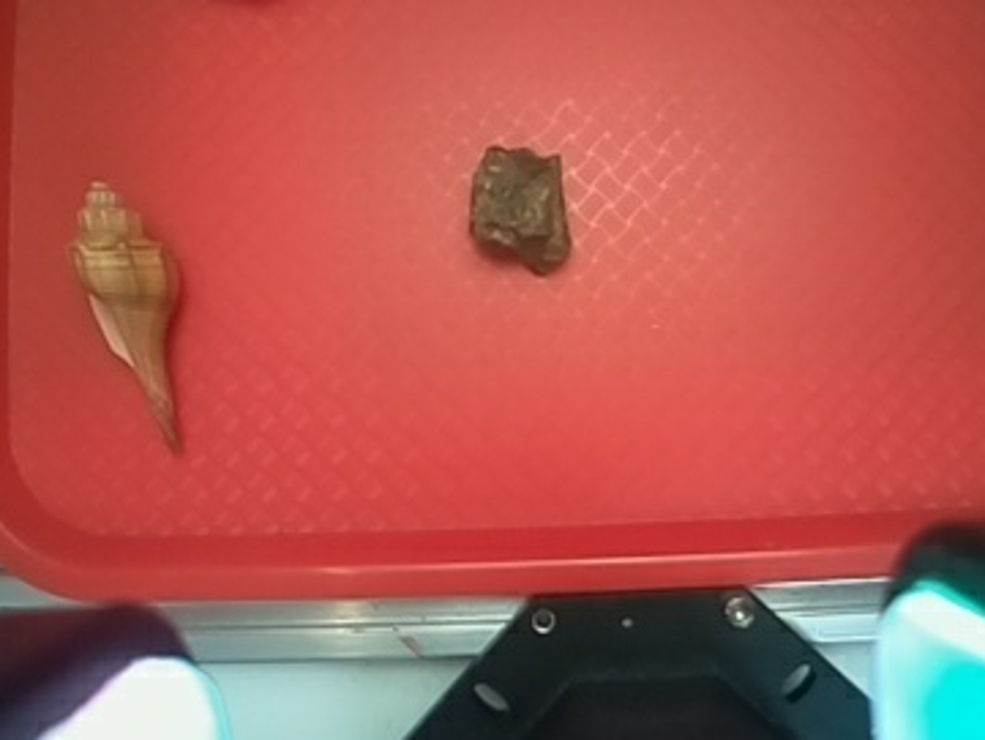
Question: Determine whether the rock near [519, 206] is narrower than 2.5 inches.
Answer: Yes.

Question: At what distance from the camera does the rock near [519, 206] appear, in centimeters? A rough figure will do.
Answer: Roughly 27 centimeters.

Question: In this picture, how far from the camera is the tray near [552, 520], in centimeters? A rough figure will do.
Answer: Looks like 29 centimeters.

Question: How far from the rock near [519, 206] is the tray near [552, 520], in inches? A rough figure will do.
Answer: 4 inches or so.

